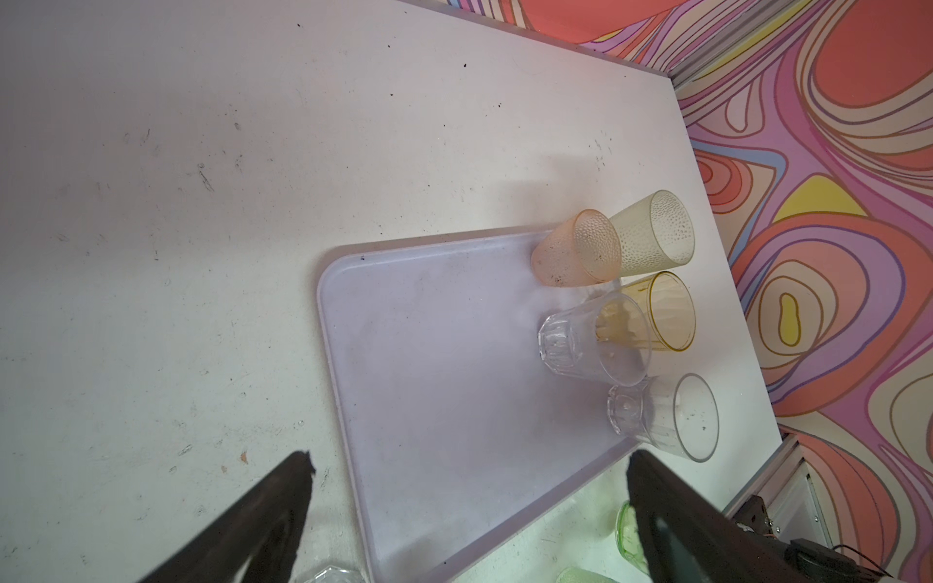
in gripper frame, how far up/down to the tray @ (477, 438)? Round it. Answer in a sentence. The gripper's vertical error to the tray @ (477, 438), expressed in its own frame, is 18 cm down.
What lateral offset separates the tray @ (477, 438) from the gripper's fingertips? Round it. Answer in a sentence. The left/right displacement of the tray relative to the tool tip is 1 cm to the right.
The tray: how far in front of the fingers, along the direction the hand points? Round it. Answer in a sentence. In the gripper's forward direction, the gap from the tips to the tray measures 16 cm.
